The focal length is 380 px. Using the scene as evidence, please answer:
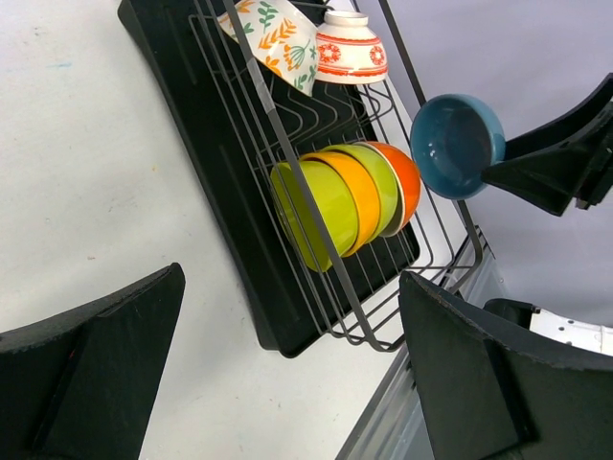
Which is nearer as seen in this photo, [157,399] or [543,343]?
[543,343]

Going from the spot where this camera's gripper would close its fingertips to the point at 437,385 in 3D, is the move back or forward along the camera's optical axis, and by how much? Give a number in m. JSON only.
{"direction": "back", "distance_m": 0.044}

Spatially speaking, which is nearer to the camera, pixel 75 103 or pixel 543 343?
pixel 543 343

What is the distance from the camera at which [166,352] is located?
134mm

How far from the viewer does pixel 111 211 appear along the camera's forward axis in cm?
34.8

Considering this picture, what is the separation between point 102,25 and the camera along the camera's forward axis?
0.375m

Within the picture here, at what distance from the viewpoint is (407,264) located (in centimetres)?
54.4

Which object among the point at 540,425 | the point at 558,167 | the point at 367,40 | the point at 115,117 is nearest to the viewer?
the point at 540,425

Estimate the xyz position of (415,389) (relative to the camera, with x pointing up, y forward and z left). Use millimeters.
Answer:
(-242, 576, -170)

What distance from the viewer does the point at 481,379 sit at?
79 mm

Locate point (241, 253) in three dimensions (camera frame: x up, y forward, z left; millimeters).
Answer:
(-22, 389, 66)

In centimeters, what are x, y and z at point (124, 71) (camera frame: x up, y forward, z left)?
(16.5, 38.1, 18.6)

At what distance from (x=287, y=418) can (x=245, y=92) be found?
36.2 cm

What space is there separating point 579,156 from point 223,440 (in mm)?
419

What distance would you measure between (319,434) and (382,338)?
0.546 ft

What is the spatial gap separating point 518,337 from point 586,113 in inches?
14.42

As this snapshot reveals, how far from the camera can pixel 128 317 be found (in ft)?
0.344

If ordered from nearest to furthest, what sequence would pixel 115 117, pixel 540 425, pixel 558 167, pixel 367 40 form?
pixel 540 425 → pixel 558 167 → pixel 115 117 → pixel 367 40

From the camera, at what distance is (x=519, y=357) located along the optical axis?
6.6 centimetres

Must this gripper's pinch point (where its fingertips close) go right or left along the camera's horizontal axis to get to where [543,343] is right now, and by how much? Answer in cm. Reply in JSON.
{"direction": "right", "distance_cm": 5.6}

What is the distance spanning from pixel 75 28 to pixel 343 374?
0.489 m

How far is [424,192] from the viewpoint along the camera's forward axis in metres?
0.701

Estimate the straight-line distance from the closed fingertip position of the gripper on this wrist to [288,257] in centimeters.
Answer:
25.5

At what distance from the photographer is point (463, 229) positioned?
78.0cm

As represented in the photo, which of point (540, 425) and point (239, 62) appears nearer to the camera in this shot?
point (540, 425)

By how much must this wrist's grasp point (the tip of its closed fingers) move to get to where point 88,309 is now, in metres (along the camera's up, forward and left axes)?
(-0.003, -0.051, 0.052)

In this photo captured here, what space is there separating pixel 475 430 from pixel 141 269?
33.5 cm
